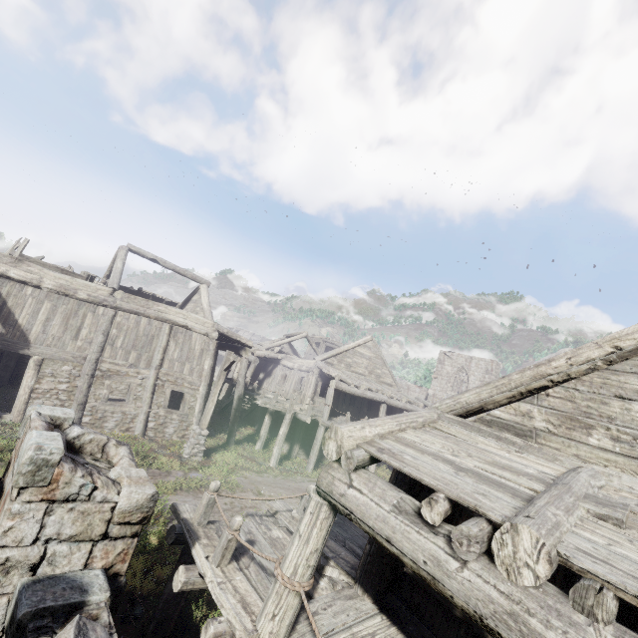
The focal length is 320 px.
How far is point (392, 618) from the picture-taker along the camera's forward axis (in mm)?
4852

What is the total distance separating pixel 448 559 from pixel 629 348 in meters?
3.67

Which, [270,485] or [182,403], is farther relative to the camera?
[182,403]

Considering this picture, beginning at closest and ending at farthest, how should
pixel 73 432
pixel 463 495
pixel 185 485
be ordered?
pixel 463 495
pixel 73 432
pixel 185 485

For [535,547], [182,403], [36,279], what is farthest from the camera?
[182,403]

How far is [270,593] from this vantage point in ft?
13.0

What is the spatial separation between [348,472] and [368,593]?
2.68 metres

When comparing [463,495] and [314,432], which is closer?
[463,495]

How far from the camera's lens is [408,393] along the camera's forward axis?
1523 inches

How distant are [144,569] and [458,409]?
24.3ft

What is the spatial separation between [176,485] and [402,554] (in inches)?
387

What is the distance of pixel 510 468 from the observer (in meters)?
3.85

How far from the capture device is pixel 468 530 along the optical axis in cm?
275

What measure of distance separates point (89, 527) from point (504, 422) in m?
5.78

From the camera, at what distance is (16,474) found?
10.2 ft

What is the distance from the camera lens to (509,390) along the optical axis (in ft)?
16.6

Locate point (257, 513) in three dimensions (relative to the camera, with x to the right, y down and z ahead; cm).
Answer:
(-136, 433, 709)

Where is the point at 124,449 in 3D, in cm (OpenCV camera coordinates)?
(-285, 190, 467)

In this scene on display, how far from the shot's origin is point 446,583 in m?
2.77

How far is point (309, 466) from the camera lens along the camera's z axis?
17.4 m

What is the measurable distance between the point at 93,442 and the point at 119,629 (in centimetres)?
374

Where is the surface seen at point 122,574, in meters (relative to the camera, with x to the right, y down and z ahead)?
(-2.33, 3.02, 3.77)

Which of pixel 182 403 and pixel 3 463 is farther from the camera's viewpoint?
pixel 182 403
